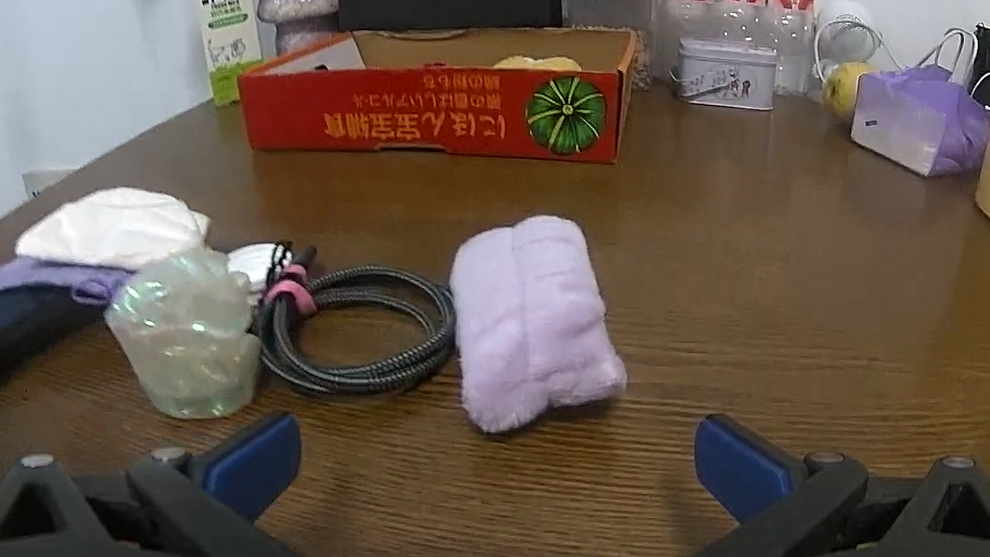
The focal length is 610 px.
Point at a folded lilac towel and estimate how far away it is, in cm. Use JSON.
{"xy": [532, 319], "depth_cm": 20.0}
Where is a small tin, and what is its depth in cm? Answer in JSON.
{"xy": [725, 78], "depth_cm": 57.9}
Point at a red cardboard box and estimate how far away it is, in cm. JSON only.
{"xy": [434, 115], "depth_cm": 45.2}
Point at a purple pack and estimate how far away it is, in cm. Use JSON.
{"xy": [920, 123], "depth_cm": 41.9}
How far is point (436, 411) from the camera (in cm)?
22.6
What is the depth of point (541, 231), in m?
0.24
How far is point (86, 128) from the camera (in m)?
0.99
